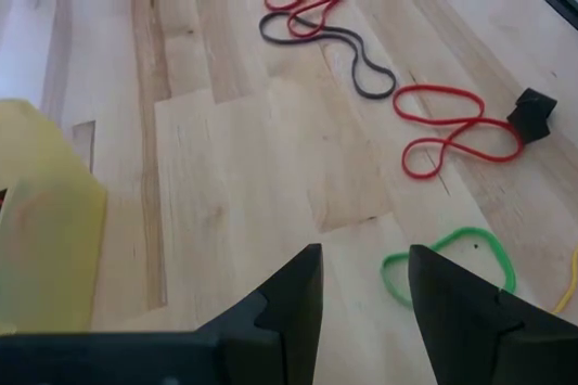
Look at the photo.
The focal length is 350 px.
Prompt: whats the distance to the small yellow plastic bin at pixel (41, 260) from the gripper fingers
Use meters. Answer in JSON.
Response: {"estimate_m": 0.148}

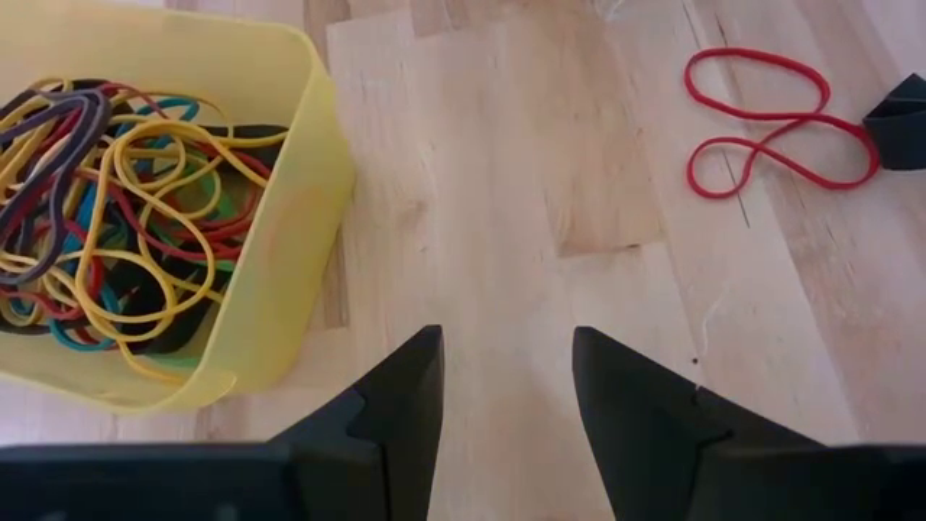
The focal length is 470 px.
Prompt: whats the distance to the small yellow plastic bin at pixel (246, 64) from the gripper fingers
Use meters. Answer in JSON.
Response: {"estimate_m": 0.143}

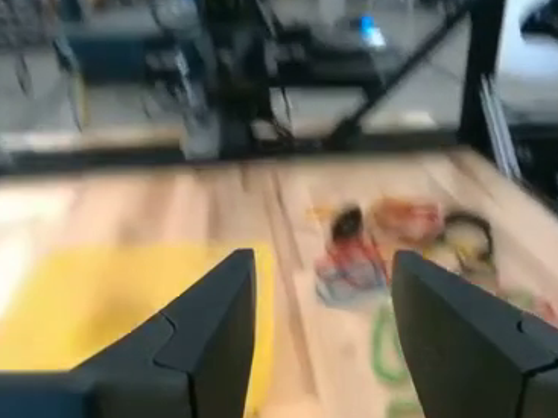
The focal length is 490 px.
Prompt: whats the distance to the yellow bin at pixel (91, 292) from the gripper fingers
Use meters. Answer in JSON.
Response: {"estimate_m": 0.307}

